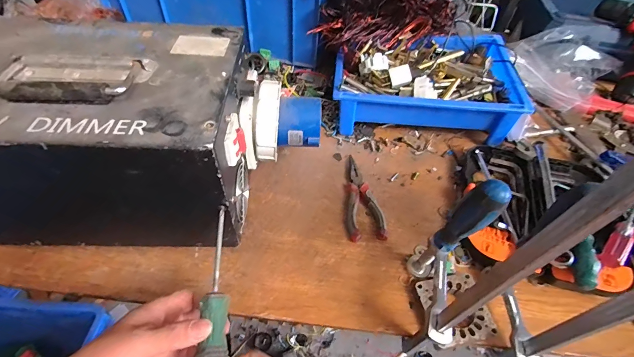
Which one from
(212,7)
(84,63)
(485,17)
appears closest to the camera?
(84,63)

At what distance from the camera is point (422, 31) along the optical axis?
59.5 centimetres

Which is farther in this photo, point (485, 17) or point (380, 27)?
point (485, 17)

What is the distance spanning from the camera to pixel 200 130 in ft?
0.917

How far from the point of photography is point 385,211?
18.90 inches

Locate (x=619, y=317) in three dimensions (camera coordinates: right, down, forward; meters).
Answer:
(0.224, 0.103, 0.239)

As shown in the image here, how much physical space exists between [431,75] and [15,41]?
0.558 m

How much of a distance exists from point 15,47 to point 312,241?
1.335ft

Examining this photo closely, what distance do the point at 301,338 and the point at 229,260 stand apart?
733 millimetres

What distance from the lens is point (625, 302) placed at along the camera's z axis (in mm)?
233

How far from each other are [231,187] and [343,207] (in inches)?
7.18

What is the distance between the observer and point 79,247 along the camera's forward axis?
1.377ft

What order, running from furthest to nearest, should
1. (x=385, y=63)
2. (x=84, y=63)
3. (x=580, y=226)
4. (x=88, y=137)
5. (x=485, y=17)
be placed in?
1. (x=485, y=17)
2. (x=385, y=63)
3. (x=84, y=63)
4. (x=88, y=137)
5. (x=580, y=226)

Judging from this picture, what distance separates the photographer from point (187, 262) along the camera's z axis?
1.360 ft

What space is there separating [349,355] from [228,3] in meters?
1.003

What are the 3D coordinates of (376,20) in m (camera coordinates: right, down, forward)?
(0.110, -0.291, 0.594)

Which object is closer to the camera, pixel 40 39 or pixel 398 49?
pixel 40 39

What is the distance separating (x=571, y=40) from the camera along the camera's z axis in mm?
661

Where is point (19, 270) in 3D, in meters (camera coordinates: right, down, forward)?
(-0.369, 0.115, 0.400)

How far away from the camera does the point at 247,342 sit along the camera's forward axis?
101.0 centimetres

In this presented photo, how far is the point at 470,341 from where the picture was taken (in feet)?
1.185

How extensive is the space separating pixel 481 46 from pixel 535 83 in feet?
0.450
